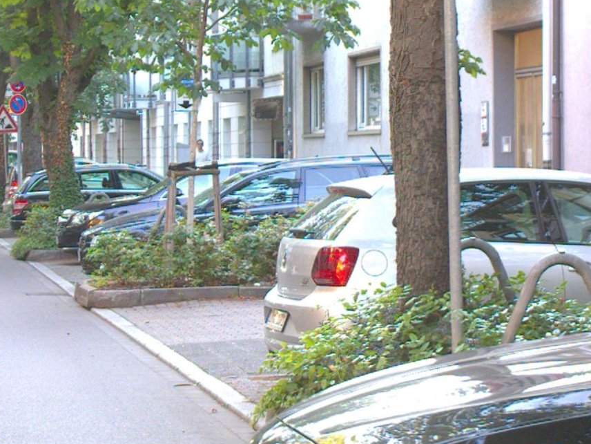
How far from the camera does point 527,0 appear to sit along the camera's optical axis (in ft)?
113

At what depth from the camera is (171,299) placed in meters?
24.9

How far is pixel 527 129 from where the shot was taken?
35.1 m

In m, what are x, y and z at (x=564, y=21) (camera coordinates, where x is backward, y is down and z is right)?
(-31.81, -2.66, 3.58)

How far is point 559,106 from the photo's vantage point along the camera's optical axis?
3387 centimetres

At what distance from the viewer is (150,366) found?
60.3 feet

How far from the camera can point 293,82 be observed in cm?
5471

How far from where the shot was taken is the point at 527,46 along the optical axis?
1379 inches

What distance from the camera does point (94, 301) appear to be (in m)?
26.9

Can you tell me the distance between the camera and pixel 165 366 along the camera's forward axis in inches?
725
